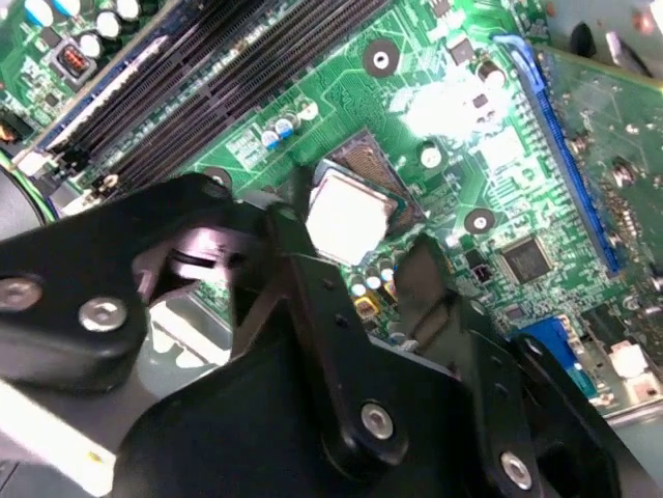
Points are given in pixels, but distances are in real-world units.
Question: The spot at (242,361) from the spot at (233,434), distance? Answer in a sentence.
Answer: The Euclidean distance from the spot at (242,361) to the spot at (233,434) measures 0.6 inches.

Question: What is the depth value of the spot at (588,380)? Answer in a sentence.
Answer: The depth at the spot at (588,380) is 7.0 inches.

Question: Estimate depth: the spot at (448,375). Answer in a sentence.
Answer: The spot at (448,375) is at a depth of 3.7 inches.

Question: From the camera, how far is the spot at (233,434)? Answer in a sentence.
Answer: The camera sees the spot at (233,434) at a depth of 2.4 inches.

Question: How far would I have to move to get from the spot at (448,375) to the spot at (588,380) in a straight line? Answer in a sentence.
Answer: The 3D distance between the spot at (448,375) and the spot at (588,380) comes to 4.9 inches.

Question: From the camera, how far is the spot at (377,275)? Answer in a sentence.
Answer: Measured from the camera, the spot at (377,275) is 6.9 inches away.

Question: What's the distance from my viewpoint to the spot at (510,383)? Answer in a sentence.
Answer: The distance from the camera to the spot at (510,383) is 3.6 inches.

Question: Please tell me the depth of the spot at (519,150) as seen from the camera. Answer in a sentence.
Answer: The depth of the spot at (519,150) is 5.9 inches.

